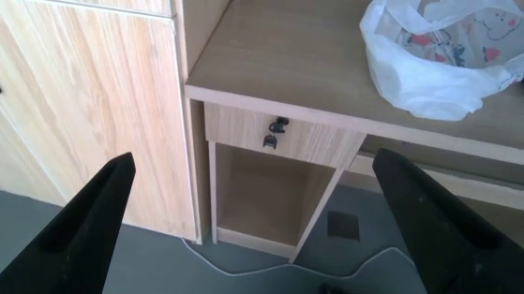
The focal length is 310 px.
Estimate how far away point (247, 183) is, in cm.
111.1
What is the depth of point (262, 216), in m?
1.036
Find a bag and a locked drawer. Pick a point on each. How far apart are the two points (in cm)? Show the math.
Bag: at (445, 43), depth ≈ 61.4 cm
Locked drawer: at (314, 143), depth ≈ 58.3 cm
Offset across the image ≈ 34.6 cm
Depth offset = 61.4 - 58.3 = 3.1 cm
Distance = √(offset across the image² + depth offset²) = √(34.6² + 3.1²) = 34.7 cm
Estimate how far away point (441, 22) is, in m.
0.611
